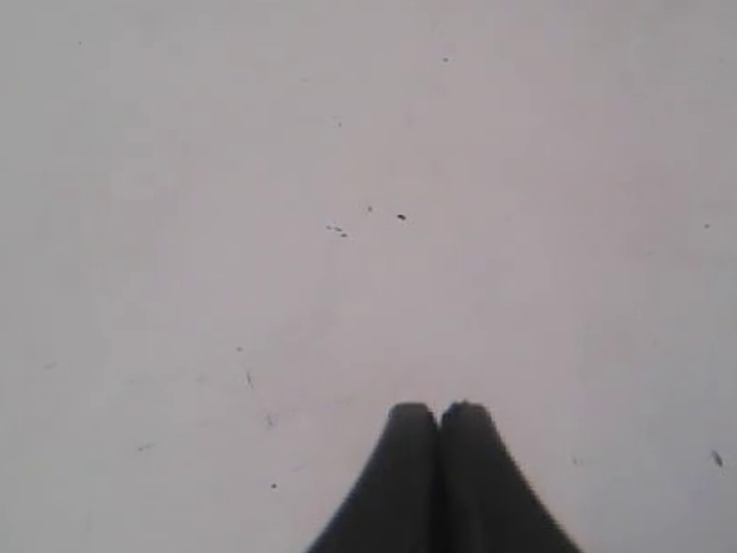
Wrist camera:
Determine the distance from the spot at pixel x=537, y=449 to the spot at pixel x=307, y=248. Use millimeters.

Around 103 mm.

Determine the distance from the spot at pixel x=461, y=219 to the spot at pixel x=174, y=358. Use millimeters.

Around 107 mm.

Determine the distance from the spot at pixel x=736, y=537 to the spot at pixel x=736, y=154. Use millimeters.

Around 158 mm.

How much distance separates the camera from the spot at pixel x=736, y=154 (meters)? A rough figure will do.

Roughly 0.33 m from the viewpoint.

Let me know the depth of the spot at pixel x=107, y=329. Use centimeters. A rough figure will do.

28 cm.

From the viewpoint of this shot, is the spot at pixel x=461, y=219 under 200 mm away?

no

